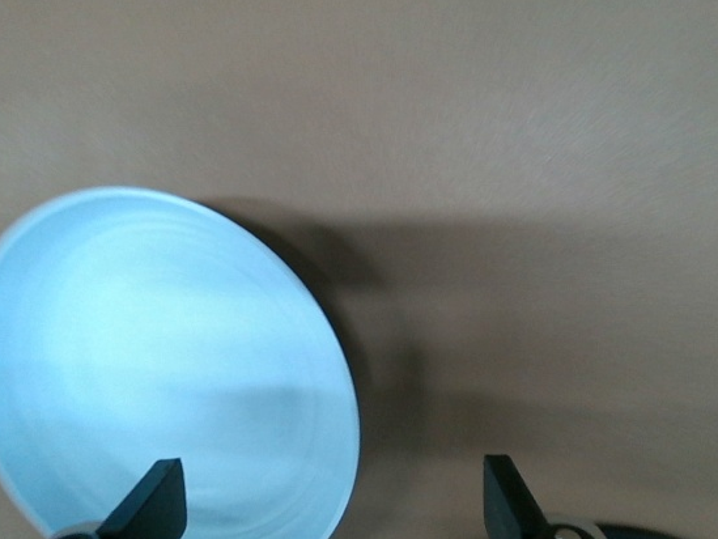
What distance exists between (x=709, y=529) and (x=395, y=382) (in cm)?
14.5

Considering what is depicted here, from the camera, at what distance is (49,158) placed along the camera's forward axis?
0.261 m

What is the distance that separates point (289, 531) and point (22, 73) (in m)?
0.262

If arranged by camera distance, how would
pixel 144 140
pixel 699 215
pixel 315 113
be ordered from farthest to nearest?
pixel 144 140 → pixel 315 113 → pixel 699 215

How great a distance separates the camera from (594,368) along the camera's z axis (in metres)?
0.209

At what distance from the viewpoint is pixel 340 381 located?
0.225 m

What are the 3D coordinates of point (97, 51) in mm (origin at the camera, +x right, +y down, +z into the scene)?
(-125, -104, 246)

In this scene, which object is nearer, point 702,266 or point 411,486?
point 702,266

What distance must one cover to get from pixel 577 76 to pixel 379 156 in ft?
0.275

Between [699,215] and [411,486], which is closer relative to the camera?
[699,215]

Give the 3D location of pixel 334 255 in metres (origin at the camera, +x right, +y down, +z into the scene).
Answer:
(-0.011, -0.006, 0.230)

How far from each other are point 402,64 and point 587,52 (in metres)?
0.073

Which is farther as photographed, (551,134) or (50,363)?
(50,363)

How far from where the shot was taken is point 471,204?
8.37 inches

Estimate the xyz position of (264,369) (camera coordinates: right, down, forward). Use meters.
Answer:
(-0.045, 0.048, 0.242)

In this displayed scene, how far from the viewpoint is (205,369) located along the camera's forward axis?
0.821 feet

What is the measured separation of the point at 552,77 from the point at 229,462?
0.231m

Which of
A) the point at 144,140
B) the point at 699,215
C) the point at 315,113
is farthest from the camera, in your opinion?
the point at 144,140

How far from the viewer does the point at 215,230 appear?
230 mm

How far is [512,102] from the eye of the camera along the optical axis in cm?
20.3

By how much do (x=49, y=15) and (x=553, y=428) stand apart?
12.03 inches

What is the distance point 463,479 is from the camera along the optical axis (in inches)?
9.00

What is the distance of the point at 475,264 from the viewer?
0.215 m
